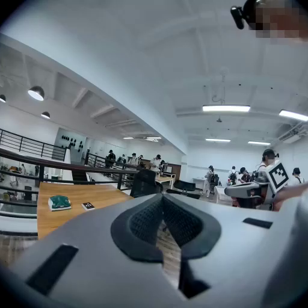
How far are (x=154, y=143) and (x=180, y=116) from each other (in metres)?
3.420

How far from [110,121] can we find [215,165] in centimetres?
758.3

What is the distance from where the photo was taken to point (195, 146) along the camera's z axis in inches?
221.73

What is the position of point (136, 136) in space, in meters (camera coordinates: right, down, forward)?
(-1.375, -1.314, 6.873)

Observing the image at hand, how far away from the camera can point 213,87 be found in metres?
1.873

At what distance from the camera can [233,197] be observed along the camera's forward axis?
0.198m

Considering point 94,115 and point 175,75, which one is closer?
point 175,75

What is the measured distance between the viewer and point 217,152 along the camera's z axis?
4905 millimetres

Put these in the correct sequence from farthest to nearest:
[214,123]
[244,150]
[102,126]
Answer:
[102,126] > [244,150] > [214,123]

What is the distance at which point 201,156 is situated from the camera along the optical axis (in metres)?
5.334

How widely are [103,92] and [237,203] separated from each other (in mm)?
1831

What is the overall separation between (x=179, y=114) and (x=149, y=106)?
186.5 centimetres

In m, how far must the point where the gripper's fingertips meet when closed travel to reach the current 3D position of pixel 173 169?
6.159

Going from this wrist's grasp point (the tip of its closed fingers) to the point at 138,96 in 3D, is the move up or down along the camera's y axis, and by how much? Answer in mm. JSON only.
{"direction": "up", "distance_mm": 1311}

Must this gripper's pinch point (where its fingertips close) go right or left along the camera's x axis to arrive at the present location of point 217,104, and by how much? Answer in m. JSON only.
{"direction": "right", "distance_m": 1.492}

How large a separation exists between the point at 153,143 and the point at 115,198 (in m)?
6.003

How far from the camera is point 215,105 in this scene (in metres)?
1.716

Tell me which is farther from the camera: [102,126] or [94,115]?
[102,126]

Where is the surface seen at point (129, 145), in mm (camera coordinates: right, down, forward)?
(-2005, -660, 7349)

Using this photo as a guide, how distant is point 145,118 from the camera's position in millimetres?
2068

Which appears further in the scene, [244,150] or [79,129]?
[79,129]

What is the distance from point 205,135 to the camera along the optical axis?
4891 millimetres

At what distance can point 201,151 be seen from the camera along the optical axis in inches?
212.58

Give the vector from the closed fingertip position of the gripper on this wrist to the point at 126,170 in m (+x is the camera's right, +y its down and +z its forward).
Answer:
(-0.606, 0.299, 1.756)

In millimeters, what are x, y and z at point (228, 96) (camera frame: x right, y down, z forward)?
(2250, -1775, 1918)

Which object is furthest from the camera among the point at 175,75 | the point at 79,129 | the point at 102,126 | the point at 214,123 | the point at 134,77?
the point at 102,126

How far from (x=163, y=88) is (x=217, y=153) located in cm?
491.0
